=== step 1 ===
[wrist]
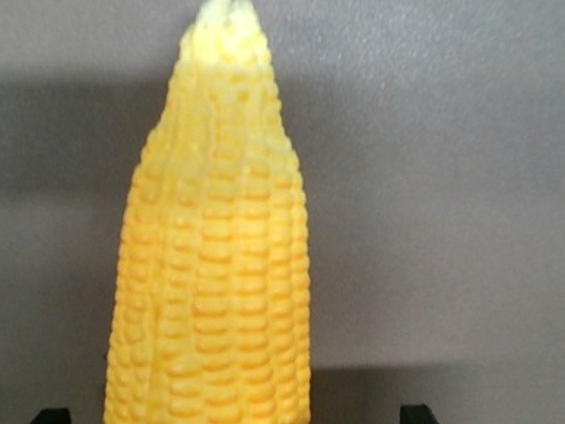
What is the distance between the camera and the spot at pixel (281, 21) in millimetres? around 133mm
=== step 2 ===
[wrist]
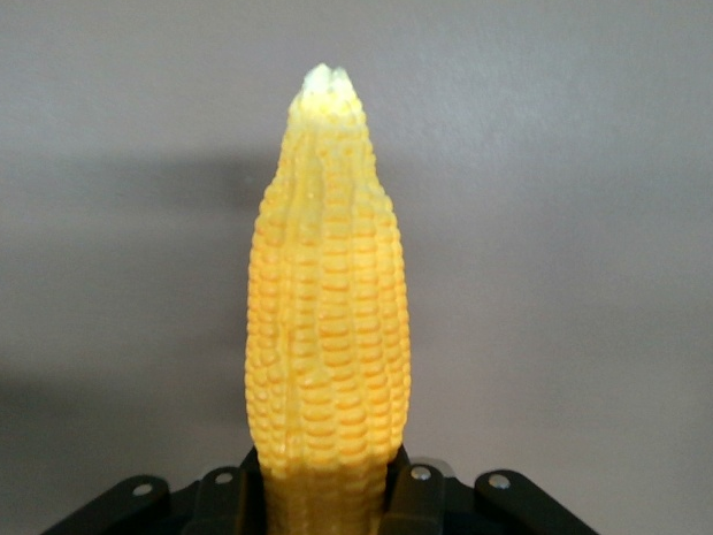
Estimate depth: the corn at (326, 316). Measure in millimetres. around 113mm
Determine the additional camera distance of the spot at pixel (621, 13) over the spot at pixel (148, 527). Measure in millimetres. around 128mm
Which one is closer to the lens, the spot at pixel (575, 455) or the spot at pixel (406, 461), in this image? the spot at pixel (406, 461)
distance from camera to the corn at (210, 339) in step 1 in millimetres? around 116mm
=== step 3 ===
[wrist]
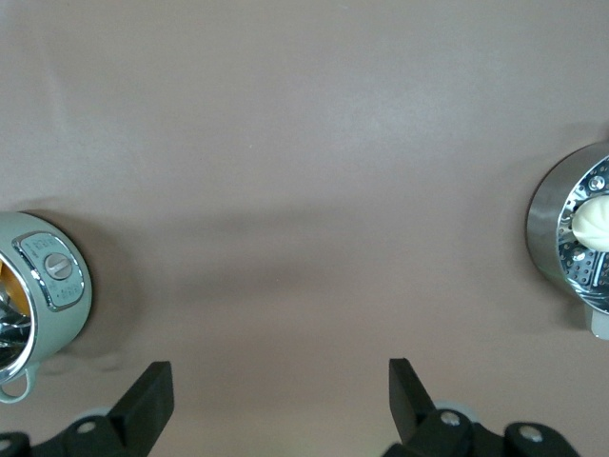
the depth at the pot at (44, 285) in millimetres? around 506mm
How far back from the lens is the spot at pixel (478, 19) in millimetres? around 492mm
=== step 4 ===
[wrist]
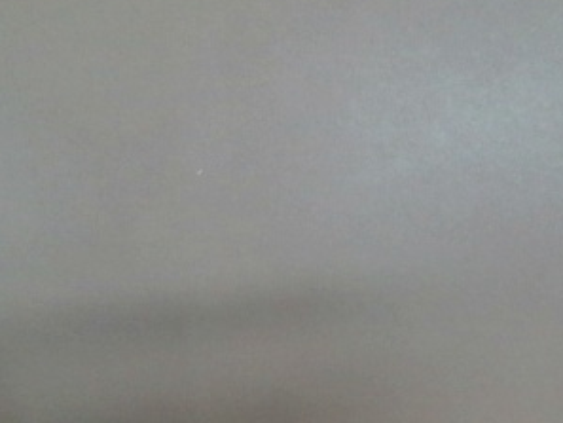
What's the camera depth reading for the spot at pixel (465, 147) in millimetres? around 558mm
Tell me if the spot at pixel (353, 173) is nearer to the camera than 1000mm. yes
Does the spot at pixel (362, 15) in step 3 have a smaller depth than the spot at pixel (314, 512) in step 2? no
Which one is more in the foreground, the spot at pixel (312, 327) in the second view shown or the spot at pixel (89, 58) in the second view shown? the spot at pixel (312, 327) in the second view shown
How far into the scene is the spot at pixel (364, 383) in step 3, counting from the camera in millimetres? around 612mm
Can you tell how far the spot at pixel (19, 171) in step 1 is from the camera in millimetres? around 137mm
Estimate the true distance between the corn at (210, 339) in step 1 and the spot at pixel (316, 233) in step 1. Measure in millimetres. around 43mm
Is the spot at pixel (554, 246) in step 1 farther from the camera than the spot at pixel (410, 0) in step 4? no
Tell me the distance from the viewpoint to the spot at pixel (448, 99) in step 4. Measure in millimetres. around 559mm
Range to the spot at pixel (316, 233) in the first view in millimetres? around 146mm
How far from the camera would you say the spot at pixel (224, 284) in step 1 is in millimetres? around 116mm
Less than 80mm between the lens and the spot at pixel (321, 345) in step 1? no
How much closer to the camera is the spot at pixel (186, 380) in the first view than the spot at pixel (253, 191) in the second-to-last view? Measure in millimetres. 449mm
